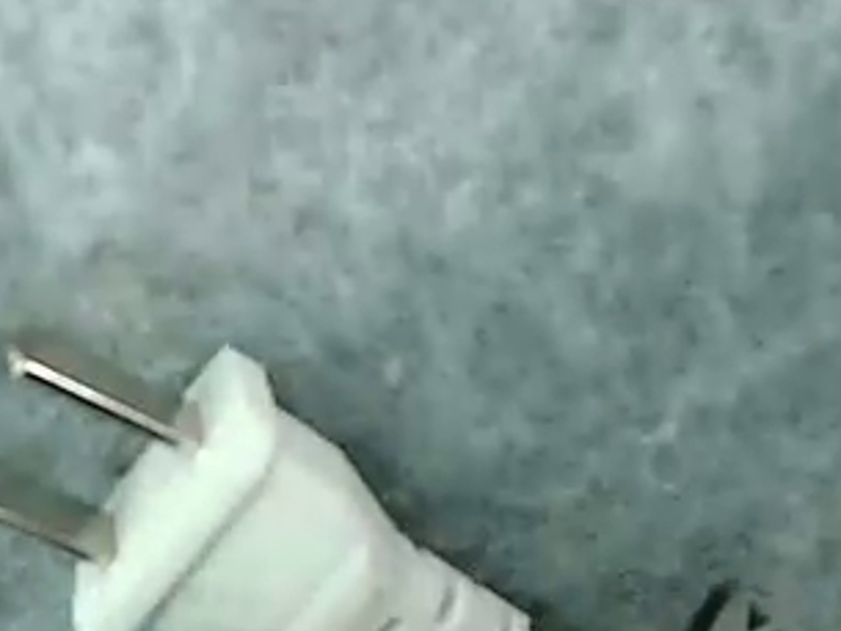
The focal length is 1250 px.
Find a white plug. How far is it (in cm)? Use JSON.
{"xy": [241, 541], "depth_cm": 9.8}
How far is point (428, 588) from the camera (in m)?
0.109
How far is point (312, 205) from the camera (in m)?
0.091
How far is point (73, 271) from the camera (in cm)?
9.0
